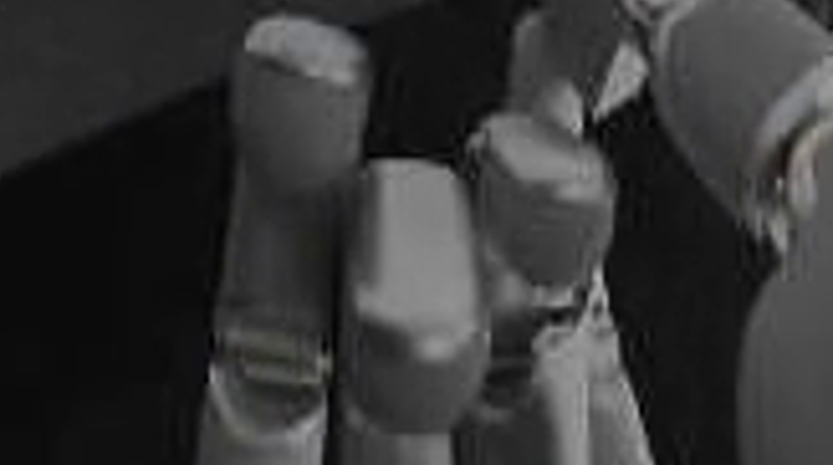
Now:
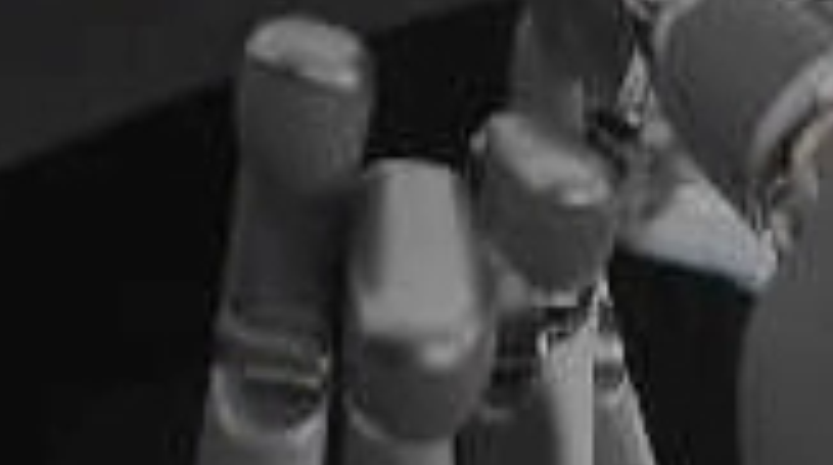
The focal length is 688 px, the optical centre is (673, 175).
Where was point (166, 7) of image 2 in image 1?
out of view
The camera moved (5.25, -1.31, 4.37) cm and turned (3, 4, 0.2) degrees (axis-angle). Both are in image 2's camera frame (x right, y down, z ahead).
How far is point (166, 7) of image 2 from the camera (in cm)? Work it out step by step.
Same point in image 1: out of view, so can't triangulate
Depth by eye ≈ 25.3 cm
